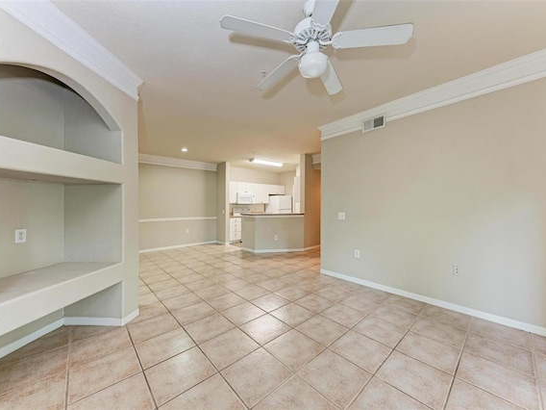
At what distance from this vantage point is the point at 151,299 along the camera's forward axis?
291 centimetres

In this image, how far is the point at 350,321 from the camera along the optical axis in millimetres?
2298

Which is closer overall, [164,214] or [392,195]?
[392,195]

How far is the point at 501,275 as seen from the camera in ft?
7.21

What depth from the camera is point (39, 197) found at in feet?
7.24

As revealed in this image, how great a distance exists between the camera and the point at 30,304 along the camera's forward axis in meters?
1.50

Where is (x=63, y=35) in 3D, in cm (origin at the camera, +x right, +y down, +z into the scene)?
(-155, -126, 170)

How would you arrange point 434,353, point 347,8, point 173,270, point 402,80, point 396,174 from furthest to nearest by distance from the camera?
point 173,270 → point 396,174 → point 402,80 → point 434,353 → point 347,8

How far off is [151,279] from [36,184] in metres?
2.13

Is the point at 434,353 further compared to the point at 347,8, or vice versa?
the point at 434,353

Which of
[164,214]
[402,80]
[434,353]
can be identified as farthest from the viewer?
[164,214]

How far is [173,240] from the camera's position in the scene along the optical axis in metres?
6.50

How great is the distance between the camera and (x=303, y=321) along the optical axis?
2311 millimetres

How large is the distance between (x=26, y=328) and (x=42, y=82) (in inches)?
88.0

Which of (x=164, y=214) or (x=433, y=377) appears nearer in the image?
(x=433, y=377)

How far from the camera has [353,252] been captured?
138 inches

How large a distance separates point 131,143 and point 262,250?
3971 millimetres

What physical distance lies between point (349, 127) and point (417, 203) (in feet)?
5.12

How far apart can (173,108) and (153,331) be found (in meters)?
2.81

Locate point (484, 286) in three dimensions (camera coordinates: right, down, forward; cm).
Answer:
(229, 88, 229)

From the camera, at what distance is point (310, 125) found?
3785mm

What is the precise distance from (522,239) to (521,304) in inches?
25.5

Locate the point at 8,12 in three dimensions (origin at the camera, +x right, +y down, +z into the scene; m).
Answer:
(-1.57, -1.14, 1.37)
